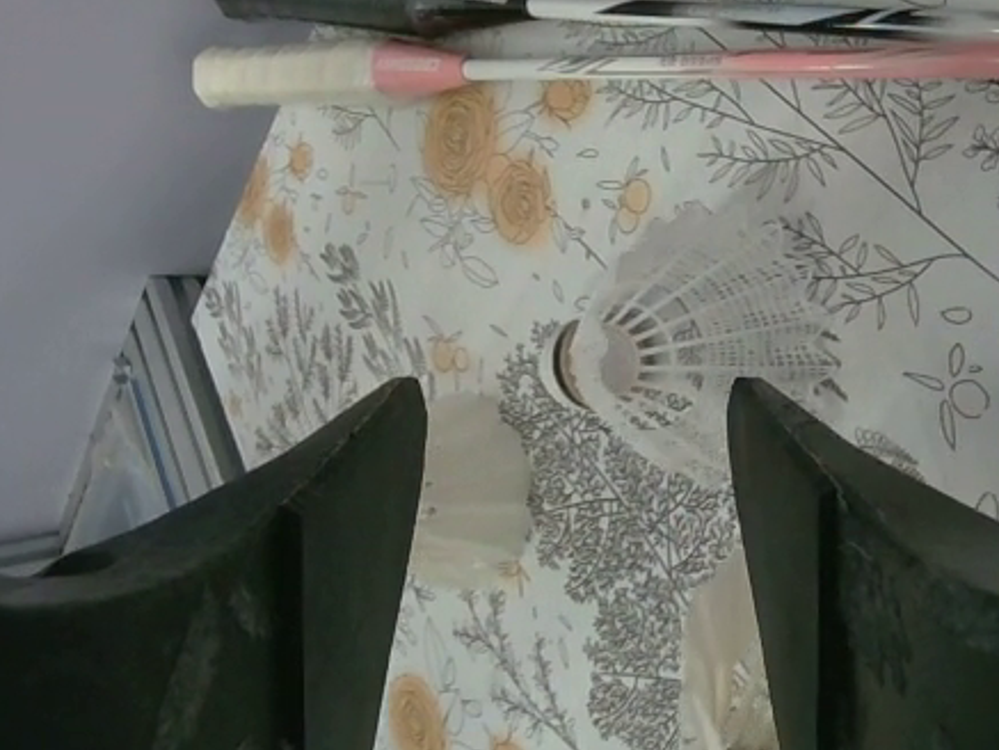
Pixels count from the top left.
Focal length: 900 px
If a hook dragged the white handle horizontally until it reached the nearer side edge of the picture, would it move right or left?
left
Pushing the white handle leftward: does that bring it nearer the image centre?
no
